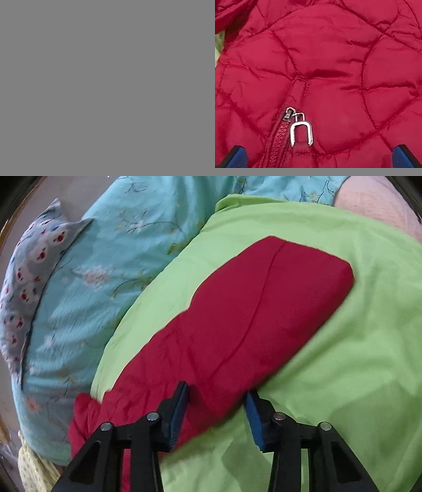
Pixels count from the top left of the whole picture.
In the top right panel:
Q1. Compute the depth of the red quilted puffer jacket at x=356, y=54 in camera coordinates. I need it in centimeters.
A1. 15.7 cm

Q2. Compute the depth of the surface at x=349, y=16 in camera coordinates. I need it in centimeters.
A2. 17.5 cm

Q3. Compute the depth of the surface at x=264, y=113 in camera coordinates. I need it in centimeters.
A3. 13.7 cm

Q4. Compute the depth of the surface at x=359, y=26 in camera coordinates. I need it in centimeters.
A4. 17.0 cm

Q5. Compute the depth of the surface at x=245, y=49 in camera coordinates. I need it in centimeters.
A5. 16.5 cm

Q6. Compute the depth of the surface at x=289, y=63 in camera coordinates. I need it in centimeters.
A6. 15.9 cm

